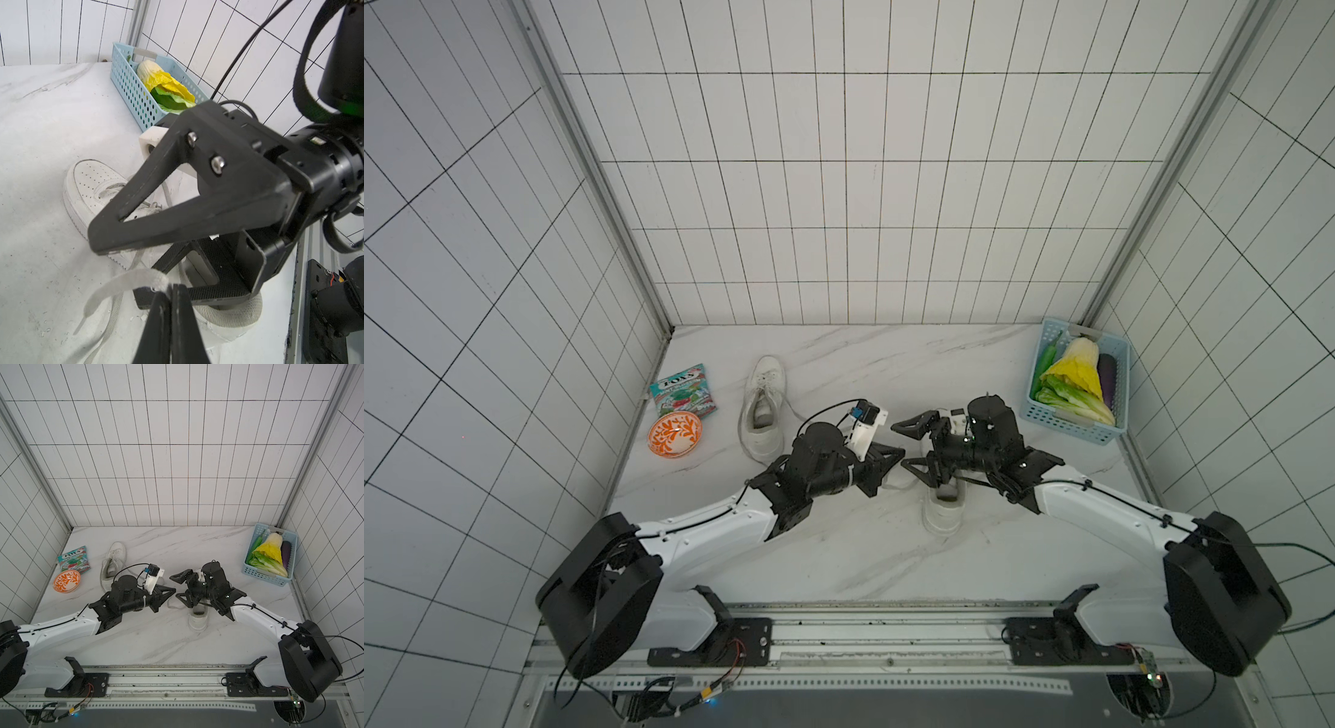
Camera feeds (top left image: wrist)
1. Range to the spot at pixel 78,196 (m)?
Roughly 0.234 m
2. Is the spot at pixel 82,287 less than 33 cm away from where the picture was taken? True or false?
True
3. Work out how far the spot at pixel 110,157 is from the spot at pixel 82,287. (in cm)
Roughly 21.1 cm
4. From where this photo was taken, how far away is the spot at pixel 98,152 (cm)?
Roughly 35.5 cm
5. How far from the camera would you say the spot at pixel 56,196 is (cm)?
Roughly 26.9 cm
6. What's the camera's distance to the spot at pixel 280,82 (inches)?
Roughly 20.7 in
